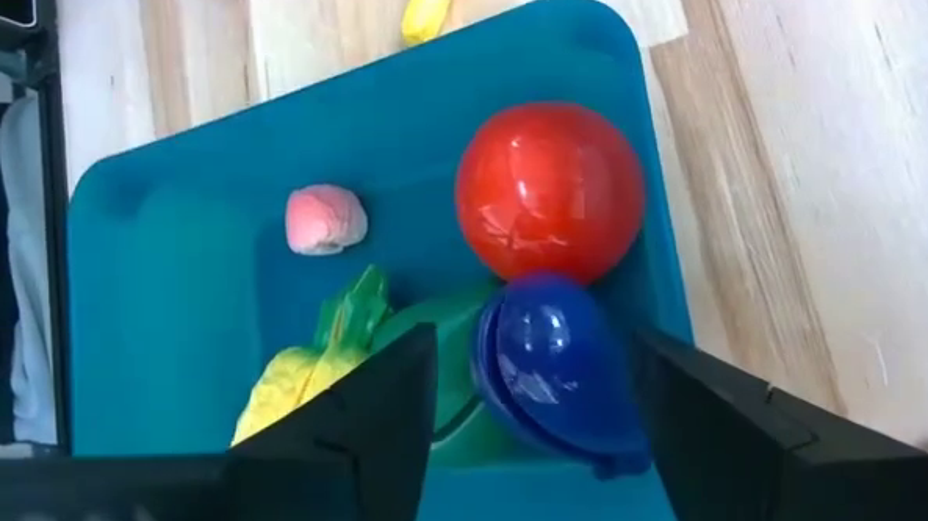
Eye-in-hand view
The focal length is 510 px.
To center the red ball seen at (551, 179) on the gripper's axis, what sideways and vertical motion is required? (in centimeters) right by 0.4 / up by 2.8
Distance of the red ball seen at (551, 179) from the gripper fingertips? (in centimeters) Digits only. 4.5
